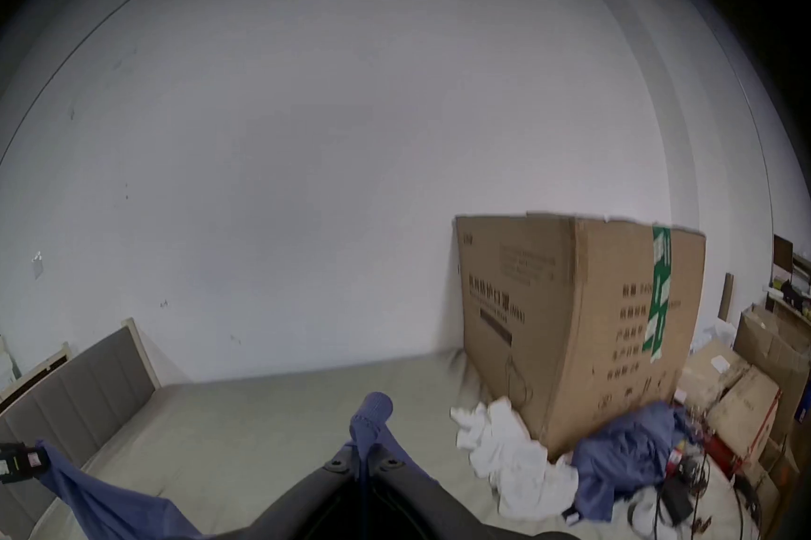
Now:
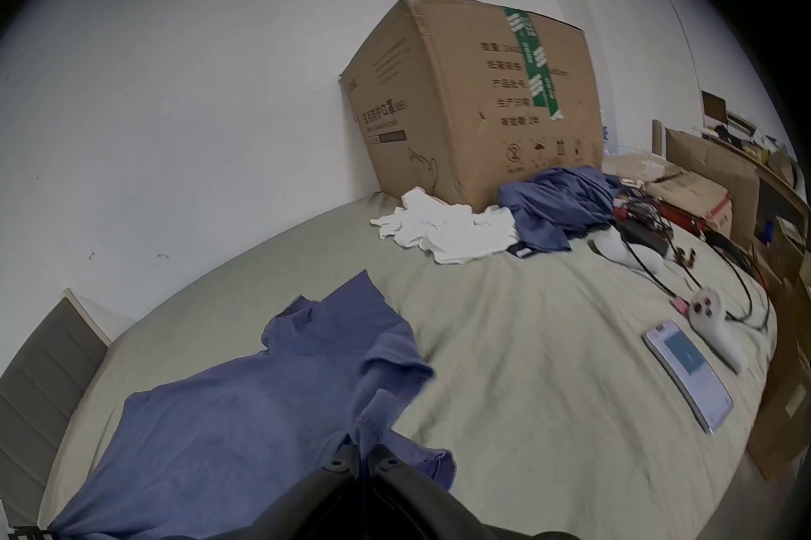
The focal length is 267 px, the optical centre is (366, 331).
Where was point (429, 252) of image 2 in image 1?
[496, 492]
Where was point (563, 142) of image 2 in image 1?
[651, 379]
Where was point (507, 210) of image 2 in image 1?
[576, 472]
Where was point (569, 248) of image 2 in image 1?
[610, 518]
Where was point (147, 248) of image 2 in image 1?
[221, 324]
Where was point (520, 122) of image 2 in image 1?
[623, 372]
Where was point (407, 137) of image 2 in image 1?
[512, 344]
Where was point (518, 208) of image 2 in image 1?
[586, 476]
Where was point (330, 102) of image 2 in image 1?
[440, 245]
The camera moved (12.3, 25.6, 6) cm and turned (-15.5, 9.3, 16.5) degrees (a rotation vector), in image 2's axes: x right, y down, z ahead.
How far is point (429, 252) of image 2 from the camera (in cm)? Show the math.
Same point in image 1: (496, 492)
Lens distortion: too large to triangulate
Depth ≈ 47.3 cm
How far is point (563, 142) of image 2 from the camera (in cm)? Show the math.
Same point in image 1: (651, 379)
Lens distortion: too large to triangulate
Depth ≈ 40.7 cm
